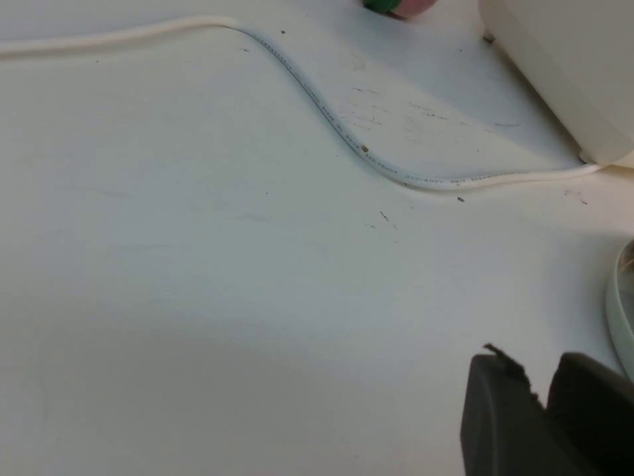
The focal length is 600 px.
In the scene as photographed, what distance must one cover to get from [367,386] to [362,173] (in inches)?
5.13

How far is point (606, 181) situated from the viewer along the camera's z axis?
424 mm

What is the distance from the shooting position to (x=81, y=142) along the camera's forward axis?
0.257 meters

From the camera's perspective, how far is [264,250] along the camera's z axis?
253 mm

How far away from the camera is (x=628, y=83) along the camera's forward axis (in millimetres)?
385

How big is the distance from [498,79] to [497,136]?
90 millimetres

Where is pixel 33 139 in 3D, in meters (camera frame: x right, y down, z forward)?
(-0.119, -0.041, 0.248)

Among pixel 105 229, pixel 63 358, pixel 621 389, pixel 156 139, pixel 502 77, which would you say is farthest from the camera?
pixel 502 77

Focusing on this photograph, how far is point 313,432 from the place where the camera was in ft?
0.665

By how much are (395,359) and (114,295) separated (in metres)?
0.111

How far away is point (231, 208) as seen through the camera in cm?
26.3

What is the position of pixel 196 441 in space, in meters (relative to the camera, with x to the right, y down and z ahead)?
(-0.038, 0.064, 0.185)

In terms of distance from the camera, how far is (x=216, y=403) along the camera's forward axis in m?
0.197

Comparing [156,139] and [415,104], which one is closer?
[156,139]

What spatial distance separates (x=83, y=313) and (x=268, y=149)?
136 millimetres

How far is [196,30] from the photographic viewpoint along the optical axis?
0.356 metres

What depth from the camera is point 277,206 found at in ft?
0.902

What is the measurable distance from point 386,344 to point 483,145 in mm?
196

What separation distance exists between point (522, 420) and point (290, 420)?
122 mm

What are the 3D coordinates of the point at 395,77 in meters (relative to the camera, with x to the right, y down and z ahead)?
(0.053, -0.110, 0.410)

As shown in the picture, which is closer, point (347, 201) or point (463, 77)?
point (347, 201)

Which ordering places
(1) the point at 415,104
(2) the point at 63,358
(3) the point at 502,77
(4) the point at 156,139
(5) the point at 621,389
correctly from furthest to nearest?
1. (3) the point at 502,77
2. (1) the point at 415,104
3. (4) the point at 156,139
4. (2) the point at 63,358
5. (5) the point at 621,389

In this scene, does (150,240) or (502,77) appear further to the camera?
(502,77)
